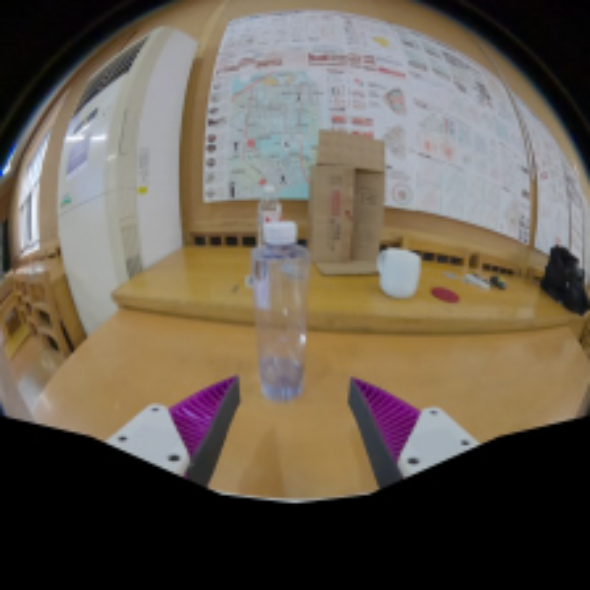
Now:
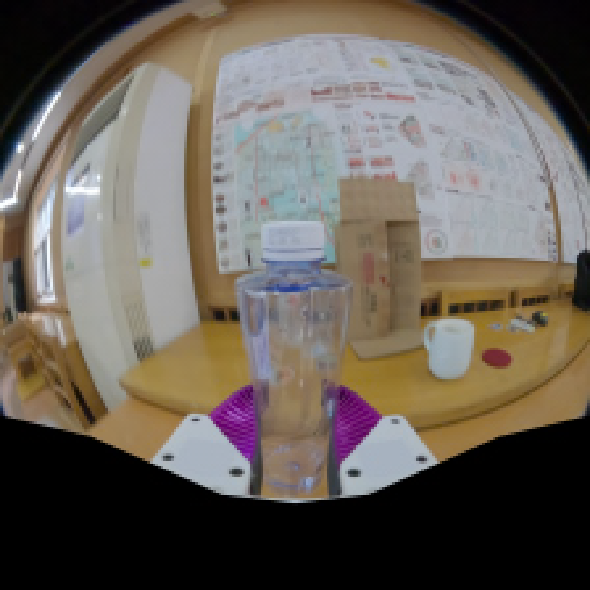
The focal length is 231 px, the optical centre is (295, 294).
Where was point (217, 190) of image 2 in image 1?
[210, 131]
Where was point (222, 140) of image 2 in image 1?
[220, 89]
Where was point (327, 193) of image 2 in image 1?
[309, 141]
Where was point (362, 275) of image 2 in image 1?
[330, 208]
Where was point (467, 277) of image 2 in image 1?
[428, 230]
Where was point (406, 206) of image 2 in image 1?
[376, 159]
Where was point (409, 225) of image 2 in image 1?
[376, 174]
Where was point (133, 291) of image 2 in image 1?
[129, 214]
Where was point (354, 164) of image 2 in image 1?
[336, 120]
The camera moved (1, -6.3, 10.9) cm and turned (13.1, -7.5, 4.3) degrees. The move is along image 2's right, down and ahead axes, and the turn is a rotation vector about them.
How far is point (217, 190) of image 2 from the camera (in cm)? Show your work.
Same point in image 1: (210, 131)
Lens distortion: too large to triangulate
Depth ≈ 76.7 cm
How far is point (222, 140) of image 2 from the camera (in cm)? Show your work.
Same point in image 1: (220, 89)
Lens distortion: too large to triangulate
Depth ≈ 72.1 cm
